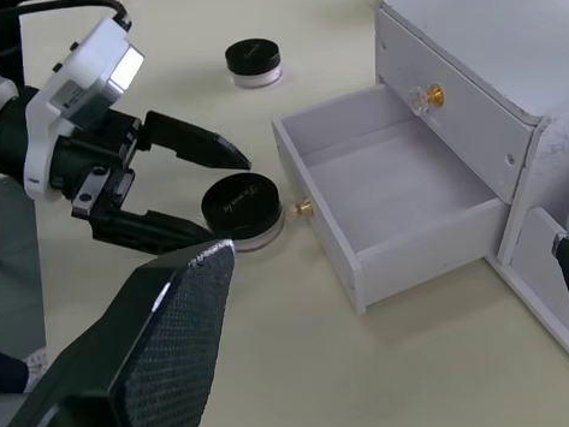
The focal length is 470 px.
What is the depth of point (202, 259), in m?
0.083
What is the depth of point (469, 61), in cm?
25.1
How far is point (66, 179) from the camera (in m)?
0.259
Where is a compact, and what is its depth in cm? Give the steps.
Pixel: (242, 207)
Edges: (233, 174), (252, 250)
Size in pixels = sqrt((252 - 233)^2 + (250 - 174)^2) = 78 px
Physical size ≈ 5.7 cm
Depth = focal length * physical size / size in pixels = 470 * 5.7 / 78 = 34.3 cm
